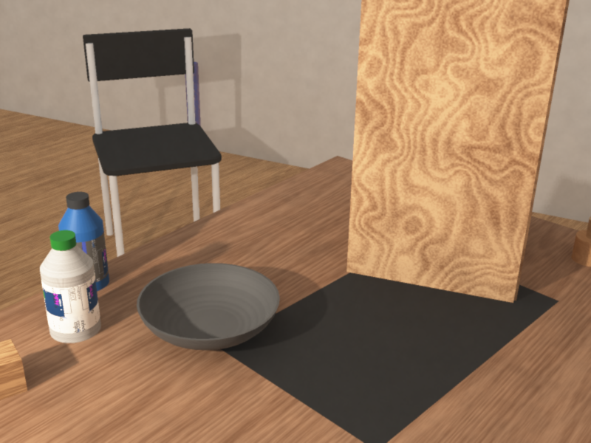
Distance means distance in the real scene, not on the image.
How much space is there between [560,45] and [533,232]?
1.397 ft

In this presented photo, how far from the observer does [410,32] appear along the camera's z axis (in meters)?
0.933

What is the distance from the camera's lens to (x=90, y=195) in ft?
11.632

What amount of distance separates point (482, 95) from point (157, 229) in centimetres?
246.1

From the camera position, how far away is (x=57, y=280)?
0.903 metres

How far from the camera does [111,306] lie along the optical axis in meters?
1.021

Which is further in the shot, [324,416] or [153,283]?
[153,283]

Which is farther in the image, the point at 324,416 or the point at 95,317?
the point at 95,317

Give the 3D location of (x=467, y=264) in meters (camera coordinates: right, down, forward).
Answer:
(0.242, 0.061, 1.044)

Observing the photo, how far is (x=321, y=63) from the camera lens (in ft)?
11.850

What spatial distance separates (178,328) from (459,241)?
15.82 inches

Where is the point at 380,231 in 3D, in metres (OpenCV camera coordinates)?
(0.121, 0.014, 1.067)

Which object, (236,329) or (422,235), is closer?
(236,329)

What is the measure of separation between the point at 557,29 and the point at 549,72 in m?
0.051

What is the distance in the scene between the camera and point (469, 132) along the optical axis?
0.963 metres

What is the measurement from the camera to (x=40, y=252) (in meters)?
3.040

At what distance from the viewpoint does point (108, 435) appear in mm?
799
